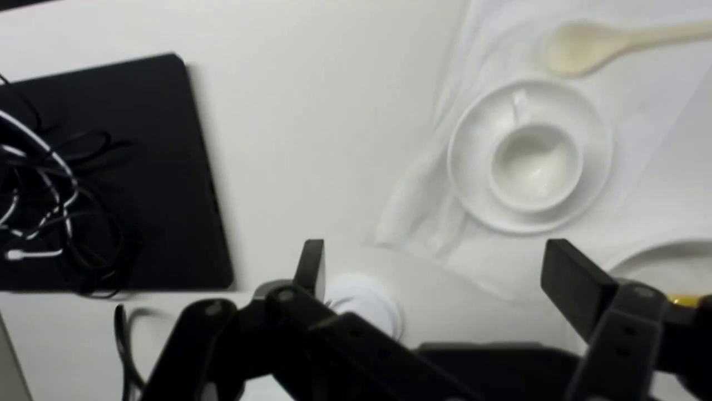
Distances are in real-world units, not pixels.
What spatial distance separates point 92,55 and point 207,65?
0.415 ft

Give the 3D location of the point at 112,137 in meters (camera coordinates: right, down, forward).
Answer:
(-0.249, -0.066, 0.414)

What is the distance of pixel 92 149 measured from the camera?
1.384 feet

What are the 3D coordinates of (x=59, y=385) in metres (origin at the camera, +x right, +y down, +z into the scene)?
(-0.398, 0.243, 0.545)

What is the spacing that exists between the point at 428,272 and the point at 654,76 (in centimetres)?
23.4

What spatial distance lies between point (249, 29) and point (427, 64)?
158mm

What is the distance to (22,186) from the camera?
437 mm

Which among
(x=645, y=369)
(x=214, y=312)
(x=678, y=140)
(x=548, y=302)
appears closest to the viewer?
(x=645, y=369)

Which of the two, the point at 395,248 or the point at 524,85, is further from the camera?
the point at 395,248

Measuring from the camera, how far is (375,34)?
0.335 m

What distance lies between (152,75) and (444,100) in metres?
0.271

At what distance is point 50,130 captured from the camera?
425 mm

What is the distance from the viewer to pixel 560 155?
1.054 feet

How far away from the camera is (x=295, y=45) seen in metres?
0.352

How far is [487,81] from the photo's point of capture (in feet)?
1.068

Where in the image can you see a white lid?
(364, 309)

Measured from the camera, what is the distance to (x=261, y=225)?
40.9 centimetres

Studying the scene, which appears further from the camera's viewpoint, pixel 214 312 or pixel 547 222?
pixel 547 222
